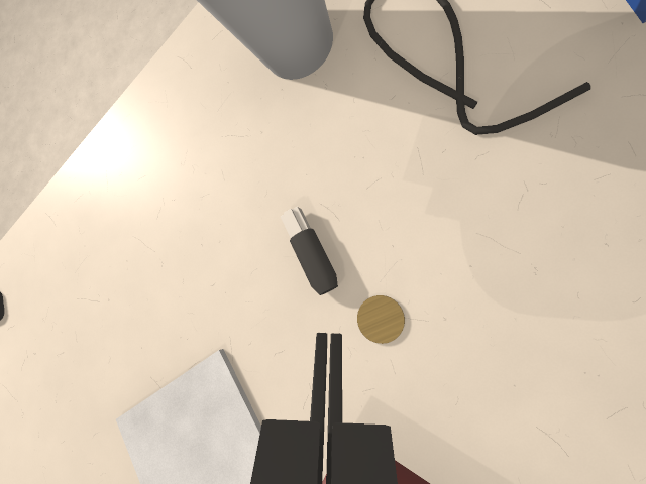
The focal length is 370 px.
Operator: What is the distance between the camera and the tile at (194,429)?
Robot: The depth is 21.8 centimeters.
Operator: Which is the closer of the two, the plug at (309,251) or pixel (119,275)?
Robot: Pretty sure it's the plug at (309,251).
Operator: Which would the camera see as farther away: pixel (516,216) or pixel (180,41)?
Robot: Pixel (180,41) is the more distant one.
